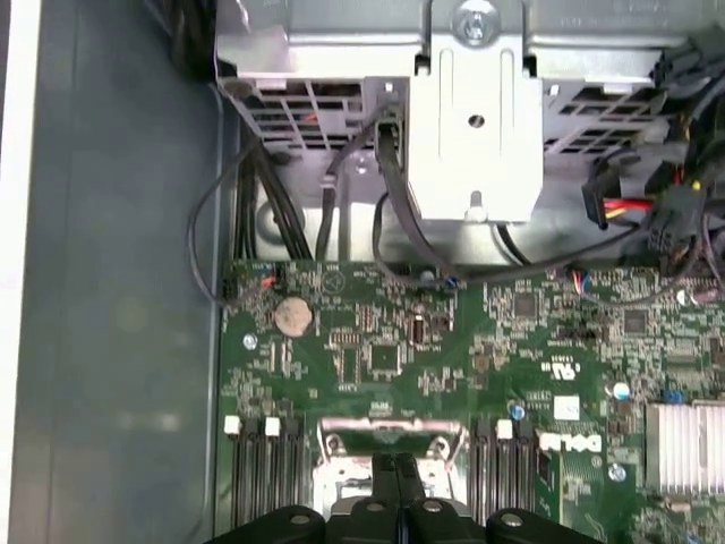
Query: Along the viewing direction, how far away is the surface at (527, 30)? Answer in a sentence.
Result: The distance between the lens and the surface at (527, 30) is 0.162 metres.
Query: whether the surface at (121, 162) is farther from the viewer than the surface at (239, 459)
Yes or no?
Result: No
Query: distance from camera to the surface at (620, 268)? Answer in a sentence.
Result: The estimated depth of the surface at (620, 268) from the camera is 0.238 metres.
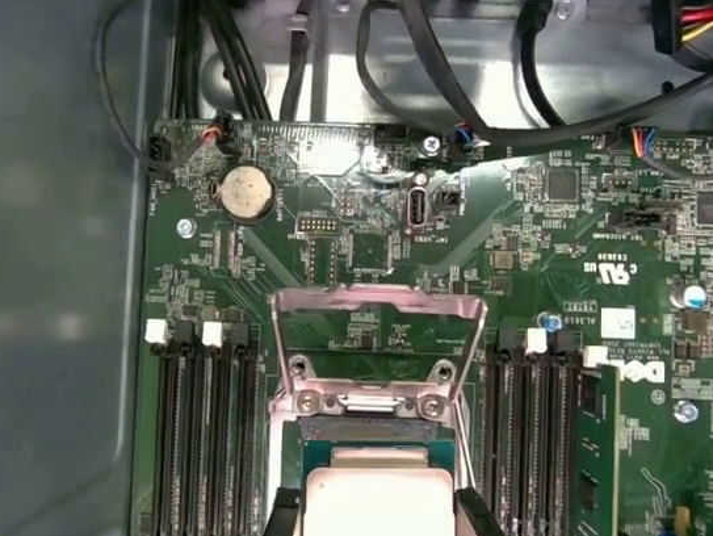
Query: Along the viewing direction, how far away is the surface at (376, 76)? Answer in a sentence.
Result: The distance between the lens and the surface at (376, 76) is 0.223 metres.
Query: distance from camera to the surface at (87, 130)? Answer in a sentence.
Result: The estimated depth of the surface at (87, 130) from the camera is 0.163 metres.
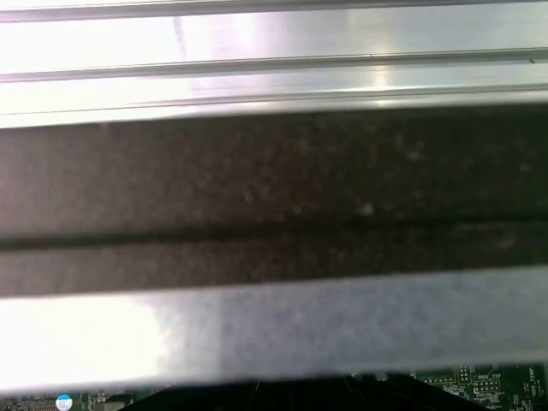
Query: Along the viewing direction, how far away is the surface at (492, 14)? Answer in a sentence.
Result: The distance between the lens and the surface at (492, 14) is 0.207 metres.
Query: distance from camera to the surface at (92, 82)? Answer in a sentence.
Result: The estimated depth of the surface at (92, 82) from the camera is 0.200 metres.
